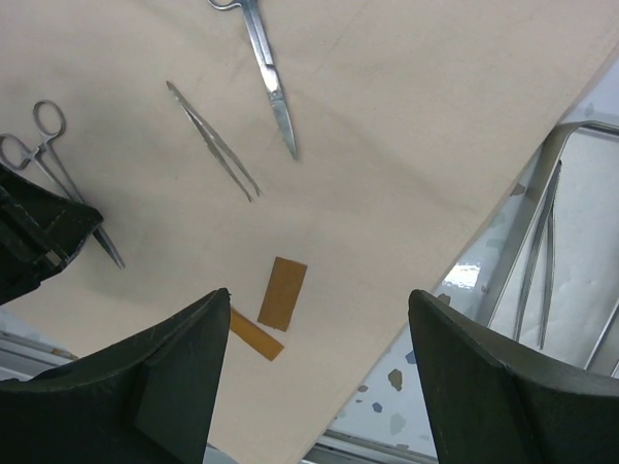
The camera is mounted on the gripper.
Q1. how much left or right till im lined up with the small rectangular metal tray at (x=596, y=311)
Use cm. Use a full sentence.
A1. The left-right offset of the small rectangular metal tray at (x=596, y=311) with respect to the end effector is 19.4cm to the right.

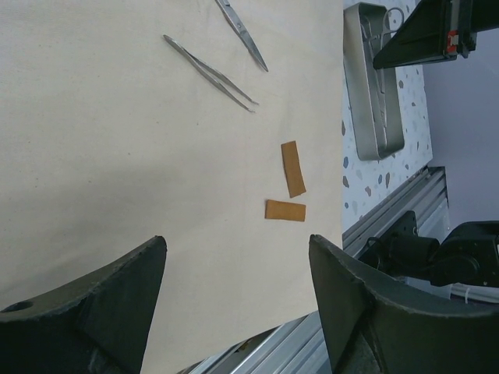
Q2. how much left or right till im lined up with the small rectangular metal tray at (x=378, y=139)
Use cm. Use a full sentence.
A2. The left-right offset of the small rectangular metal tray at (x=378, y=139) with respect to the end effector is 18.9cm to the right.

